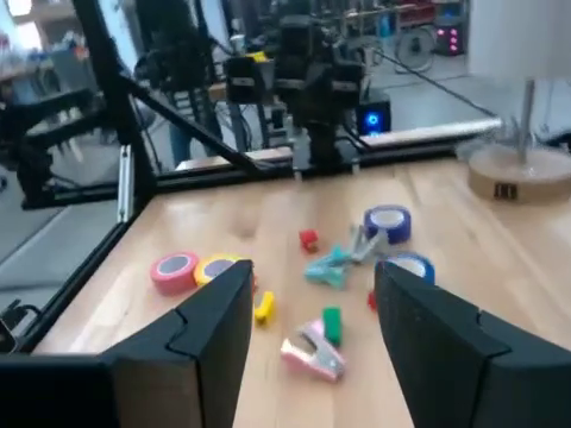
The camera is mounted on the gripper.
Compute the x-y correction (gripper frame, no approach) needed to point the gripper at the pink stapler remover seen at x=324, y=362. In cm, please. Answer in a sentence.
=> The in-plane displacement from the gripper axis to the pink stapler remover seen at x=324, y=362 amounts to 2.7cm to the right and 18.7cm down.
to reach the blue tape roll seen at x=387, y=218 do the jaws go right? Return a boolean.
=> true
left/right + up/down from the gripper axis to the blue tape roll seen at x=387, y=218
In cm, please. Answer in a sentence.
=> To center the blue tape roll seen at x=387, y=218 on the tool axis, the gripper moves 12.8cm to the right and 13.0cm down.
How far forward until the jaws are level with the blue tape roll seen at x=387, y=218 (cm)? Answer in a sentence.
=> The approach depth from the fingertips to the blue tape roll seen at x=387, y=218 is about 37.9cm.
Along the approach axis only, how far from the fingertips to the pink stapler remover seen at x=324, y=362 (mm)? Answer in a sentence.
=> The approach depth from the fingertips to the pink stapler remover seen at x=324, y=362 is about 176mm.
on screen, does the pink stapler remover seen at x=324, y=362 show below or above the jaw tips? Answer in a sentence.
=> The pink stapler remover seen at x=324, y=362 appears below the jaw tips in the picture.
